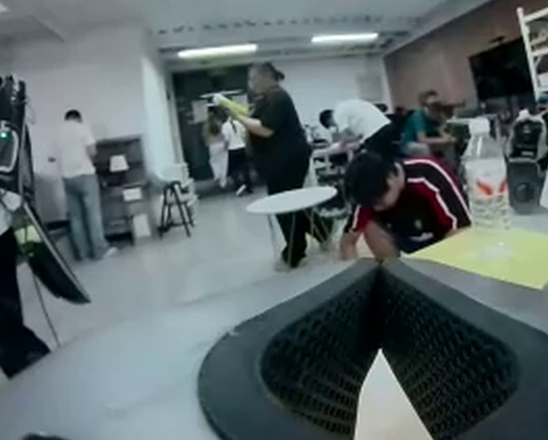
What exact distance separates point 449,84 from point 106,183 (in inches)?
206.95

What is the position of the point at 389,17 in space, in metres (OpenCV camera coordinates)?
(1.822, -3.359, 4.262)

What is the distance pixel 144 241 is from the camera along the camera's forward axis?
4047 millimetres

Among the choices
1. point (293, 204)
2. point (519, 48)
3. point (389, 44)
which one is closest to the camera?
point (293, 204)

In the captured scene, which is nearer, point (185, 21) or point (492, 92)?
point (492, 92)

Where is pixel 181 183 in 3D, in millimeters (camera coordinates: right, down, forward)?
(-1290, -461, 4556)

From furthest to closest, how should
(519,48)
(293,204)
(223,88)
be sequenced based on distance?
1. (223,88)
2. (519,48)
3. (293,204)

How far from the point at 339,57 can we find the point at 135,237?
4.186 metres

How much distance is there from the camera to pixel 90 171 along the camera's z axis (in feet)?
11.569

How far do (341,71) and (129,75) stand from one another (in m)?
3.362

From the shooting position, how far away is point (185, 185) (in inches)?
187.37

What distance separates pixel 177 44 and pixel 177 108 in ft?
4.169

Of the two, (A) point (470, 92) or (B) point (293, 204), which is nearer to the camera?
(B) point (293, 204)

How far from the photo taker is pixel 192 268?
304.8 cm

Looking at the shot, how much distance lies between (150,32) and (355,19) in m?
3.326

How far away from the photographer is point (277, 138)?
2.137 meters

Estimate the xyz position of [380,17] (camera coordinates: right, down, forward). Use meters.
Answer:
(1.667, -3.338, 4.271)

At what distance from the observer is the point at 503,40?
9.886 feet

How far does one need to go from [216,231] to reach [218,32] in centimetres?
305.6

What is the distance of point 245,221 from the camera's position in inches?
164.67

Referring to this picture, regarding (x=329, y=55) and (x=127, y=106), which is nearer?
(x=127, y=106)

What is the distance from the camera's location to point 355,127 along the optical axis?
3.035m

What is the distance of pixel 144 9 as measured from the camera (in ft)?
11.218
